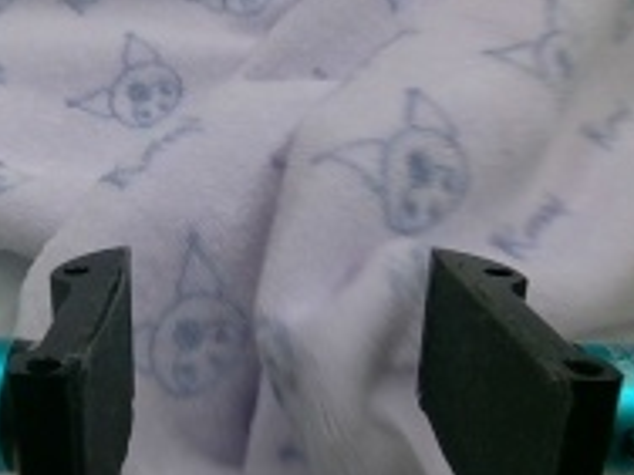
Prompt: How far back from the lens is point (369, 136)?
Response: around 13.6 centimetres

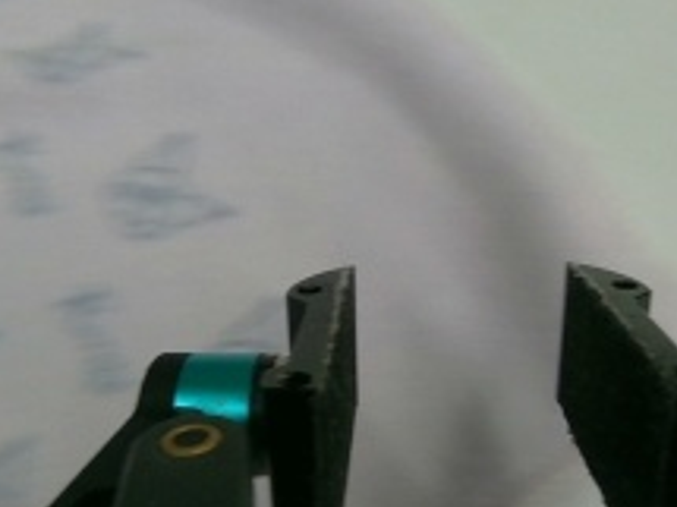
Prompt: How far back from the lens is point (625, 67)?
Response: around 17.8 centimetres

